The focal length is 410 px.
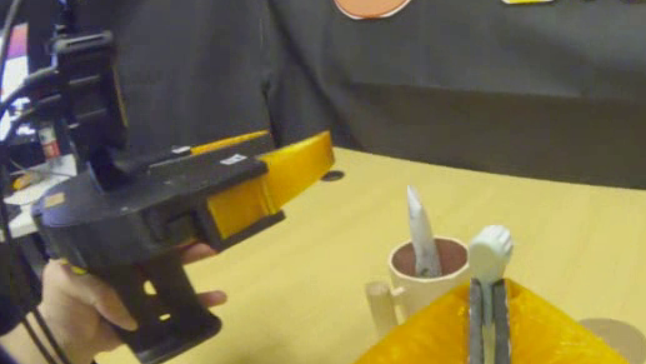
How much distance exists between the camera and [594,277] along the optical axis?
0.38 meters

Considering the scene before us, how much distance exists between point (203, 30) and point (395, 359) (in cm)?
114.1

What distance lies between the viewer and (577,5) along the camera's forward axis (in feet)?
1.47

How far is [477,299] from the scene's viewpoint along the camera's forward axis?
129 mm

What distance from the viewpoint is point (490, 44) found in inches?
23.46

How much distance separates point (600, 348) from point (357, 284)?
0.43 metres

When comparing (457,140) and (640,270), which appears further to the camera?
(457,140)

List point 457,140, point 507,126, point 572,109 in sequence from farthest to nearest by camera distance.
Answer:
point 457,140 > point 507,126 > point 572,109

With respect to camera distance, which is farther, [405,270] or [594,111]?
[594,111]

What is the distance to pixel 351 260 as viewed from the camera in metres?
0.56

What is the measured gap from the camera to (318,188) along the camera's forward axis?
0.83 meters

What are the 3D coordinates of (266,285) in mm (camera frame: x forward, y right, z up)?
(540, -88, -160)

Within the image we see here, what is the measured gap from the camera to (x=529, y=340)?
0.322 feet

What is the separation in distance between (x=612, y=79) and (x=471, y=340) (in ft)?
1.81

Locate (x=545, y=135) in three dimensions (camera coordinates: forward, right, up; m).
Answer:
(0.585, 0.366, 0.081)

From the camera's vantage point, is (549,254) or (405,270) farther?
(549,254)

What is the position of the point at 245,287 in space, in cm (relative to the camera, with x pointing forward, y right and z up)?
(54.4, -12.0, -16.5)

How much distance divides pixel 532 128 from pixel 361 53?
0.44m

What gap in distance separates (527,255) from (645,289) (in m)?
0.16

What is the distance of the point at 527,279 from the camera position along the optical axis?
0.42m

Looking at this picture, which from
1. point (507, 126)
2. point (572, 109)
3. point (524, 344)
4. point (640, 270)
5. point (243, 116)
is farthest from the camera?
point (243, 116)

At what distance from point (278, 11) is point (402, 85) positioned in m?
0.54

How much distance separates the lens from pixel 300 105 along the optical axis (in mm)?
1130
